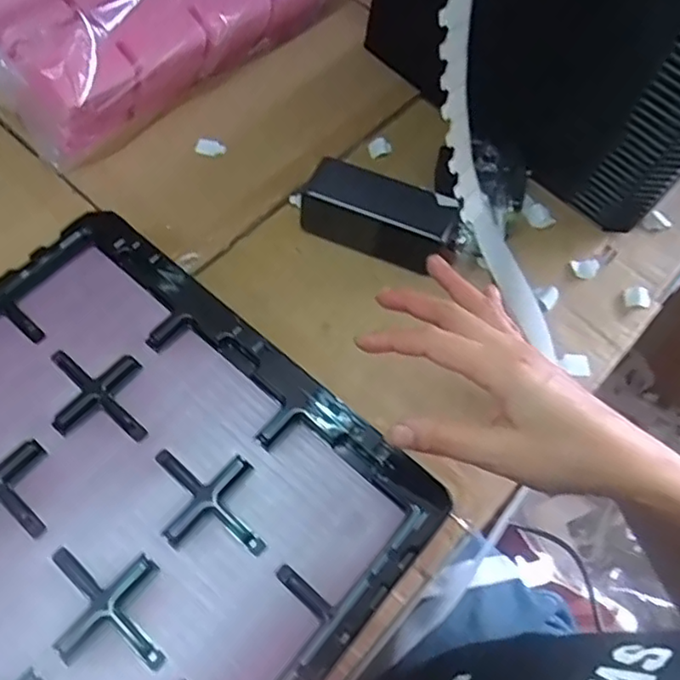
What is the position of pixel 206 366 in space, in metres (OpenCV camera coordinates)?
(-0.093, 0.018, 0.425)

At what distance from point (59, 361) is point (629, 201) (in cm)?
50.7

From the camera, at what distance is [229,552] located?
374mm

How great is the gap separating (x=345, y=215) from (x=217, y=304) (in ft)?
0.495

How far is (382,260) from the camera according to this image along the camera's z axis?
1.840 feet

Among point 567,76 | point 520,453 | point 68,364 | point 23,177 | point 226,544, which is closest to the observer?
point 520,453

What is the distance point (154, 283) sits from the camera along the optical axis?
0.443 m

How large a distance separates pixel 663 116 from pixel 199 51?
15.68 inches

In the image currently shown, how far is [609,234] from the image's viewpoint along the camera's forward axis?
0.588 m

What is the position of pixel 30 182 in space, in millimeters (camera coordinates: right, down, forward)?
(-284, -144, 548)

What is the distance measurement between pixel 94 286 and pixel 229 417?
143 mm

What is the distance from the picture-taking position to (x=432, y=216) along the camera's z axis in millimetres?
525

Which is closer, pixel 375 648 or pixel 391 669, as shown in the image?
pixel 375 648

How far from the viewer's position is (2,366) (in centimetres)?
40.8

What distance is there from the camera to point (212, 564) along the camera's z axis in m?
0.370

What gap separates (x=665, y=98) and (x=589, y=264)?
0.152 meters

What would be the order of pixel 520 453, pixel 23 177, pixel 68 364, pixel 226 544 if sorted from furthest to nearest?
1. pixel 23 177
2. pixel 68 364
3. pixel 226 544
4. pixel 520 453

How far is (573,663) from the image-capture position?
31.7cm

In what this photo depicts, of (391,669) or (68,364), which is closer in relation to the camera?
(68,364)

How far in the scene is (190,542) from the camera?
1.222 feet

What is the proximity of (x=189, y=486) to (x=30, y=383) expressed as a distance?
0.132 m

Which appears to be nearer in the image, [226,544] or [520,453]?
[520,453]

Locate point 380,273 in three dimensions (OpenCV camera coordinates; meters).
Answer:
(0.033, -0.058, 0.545)
